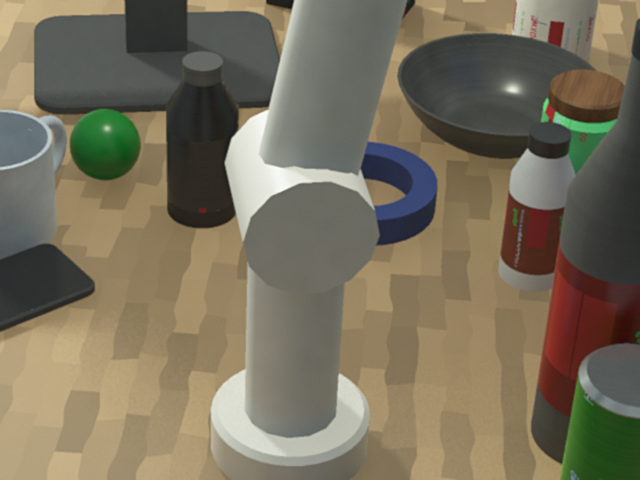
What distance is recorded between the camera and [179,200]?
1.236 meters

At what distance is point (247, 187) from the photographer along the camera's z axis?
90.5cm

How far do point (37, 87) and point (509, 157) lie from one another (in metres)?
0.411

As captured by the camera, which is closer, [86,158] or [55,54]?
[86,158]

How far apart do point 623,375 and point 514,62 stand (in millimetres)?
551

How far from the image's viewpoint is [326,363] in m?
0.976

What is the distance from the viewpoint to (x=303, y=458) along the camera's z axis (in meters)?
0.986

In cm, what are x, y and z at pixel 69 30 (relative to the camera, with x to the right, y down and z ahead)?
(-23.1, -19.3, 148.1)

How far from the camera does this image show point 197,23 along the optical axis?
1.504m

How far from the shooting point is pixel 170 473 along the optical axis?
3.344 feet

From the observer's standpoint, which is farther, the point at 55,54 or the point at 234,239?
the point at 55,54

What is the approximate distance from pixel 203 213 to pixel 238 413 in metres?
0.259

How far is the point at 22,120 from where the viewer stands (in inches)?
48.09

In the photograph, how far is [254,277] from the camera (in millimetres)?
946

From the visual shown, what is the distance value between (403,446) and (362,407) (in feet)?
0.149

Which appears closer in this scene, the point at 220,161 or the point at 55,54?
the point at 220,161

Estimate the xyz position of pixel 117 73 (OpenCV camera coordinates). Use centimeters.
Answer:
(-17.9, -14.7, 141.9)
